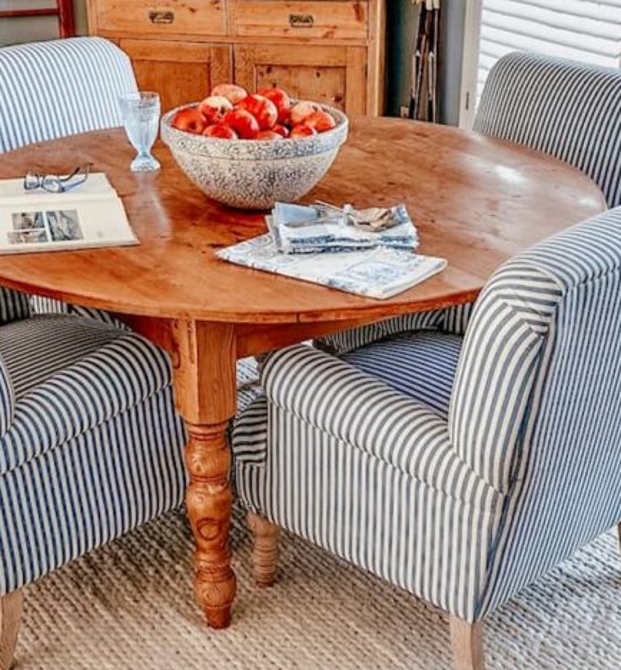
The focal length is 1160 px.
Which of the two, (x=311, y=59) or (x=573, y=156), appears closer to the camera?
(x=573, y=156)

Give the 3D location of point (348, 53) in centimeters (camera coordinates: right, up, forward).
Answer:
(14, 102, 415)

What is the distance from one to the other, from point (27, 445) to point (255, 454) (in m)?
0.43

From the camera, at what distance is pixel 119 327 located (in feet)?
8.21

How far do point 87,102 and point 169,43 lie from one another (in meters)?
1.26

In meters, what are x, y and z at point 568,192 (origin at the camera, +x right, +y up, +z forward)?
(0.54, 0.30, 2.43)

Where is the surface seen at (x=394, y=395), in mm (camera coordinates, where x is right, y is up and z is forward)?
(145, -103, 2039)

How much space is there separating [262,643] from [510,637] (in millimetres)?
477

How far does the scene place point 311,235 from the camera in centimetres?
210

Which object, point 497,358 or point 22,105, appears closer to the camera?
point 497,358

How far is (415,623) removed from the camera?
2.35 meters

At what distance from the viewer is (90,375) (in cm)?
215

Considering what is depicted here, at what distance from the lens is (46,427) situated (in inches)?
81.2

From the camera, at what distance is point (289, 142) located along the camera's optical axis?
2.14 m

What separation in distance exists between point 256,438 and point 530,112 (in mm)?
1176

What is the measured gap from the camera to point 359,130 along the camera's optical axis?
2.85m

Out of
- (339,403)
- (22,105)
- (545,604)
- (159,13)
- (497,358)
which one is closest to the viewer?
(497,358)

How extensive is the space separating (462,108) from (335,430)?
2.46 meters

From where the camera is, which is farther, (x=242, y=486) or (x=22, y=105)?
(x=22, y=105)

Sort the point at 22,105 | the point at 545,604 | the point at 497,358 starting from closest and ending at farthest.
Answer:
the point at 497,358 → the point at 545,604 → the point at 22,105

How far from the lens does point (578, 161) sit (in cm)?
274

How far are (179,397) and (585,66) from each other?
135 centimetres

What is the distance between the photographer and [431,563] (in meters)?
2.01
